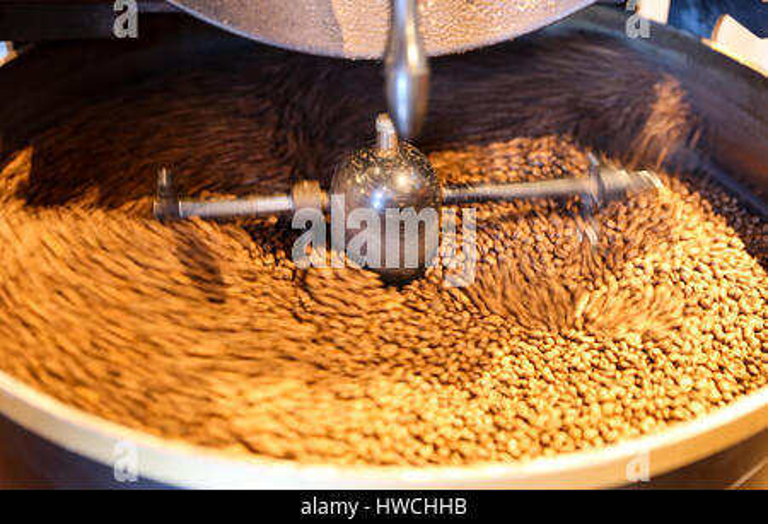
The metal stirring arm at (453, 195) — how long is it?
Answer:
47.3 cm
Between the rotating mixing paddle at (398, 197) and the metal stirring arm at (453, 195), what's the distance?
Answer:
8.8 cm
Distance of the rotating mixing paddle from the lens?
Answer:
103.9 cm
